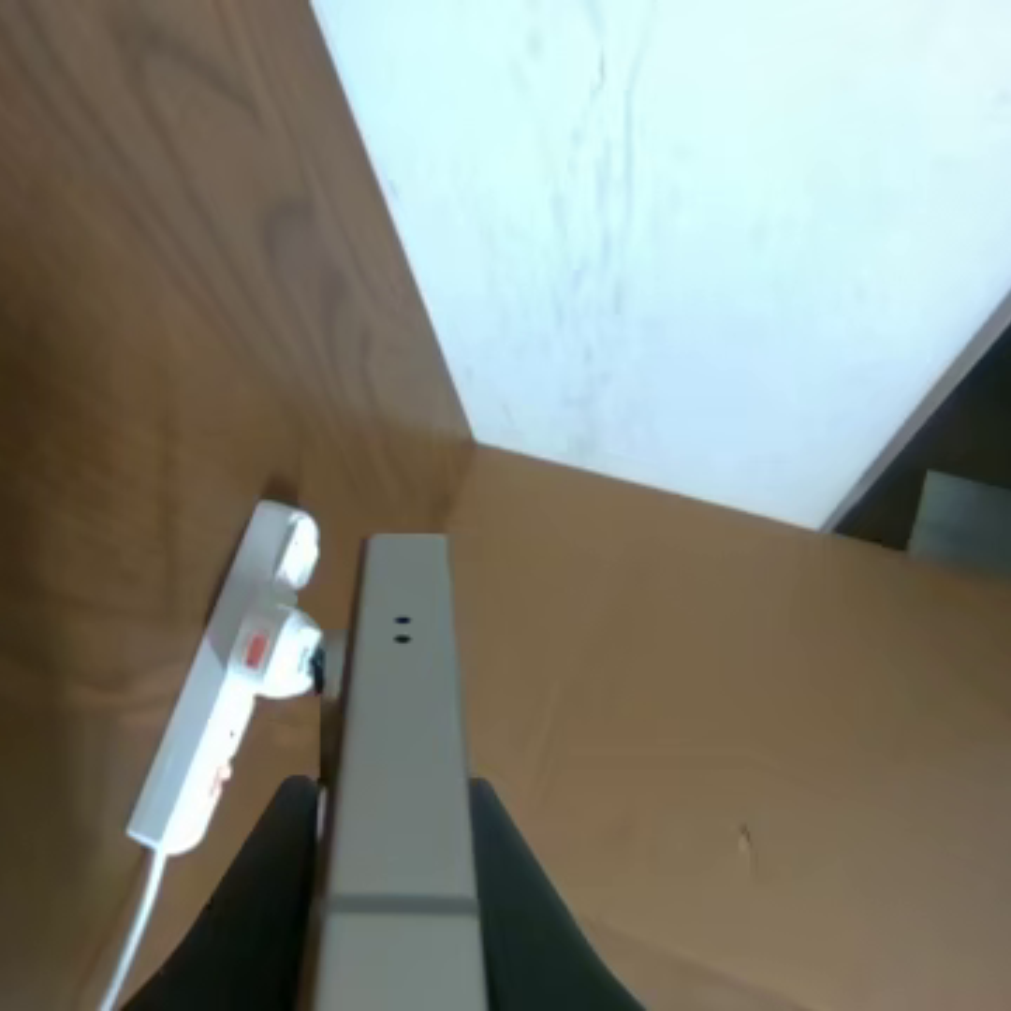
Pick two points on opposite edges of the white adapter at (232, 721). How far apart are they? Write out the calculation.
True size: about 20.8 cm
Edge pixels: (181, 852), (311, 520)
Size in the image = sqrt((311 - 181)^2 + (852 - 520)^2) = 357 px
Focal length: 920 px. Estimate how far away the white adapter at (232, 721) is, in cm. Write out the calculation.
Distance from the camera = focal length * true size / size in the image = 920 * 20.8 / 357 = 53.6 cm
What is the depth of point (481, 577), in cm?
93.9
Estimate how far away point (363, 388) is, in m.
0.656
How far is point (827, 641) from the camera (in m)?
0.836
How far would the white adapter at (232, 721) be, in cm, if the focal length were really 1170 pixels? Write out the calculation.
Distance from the camera = focal length * true size / size in the image = 1170 * 20.8 / 357 = 68.2 cm
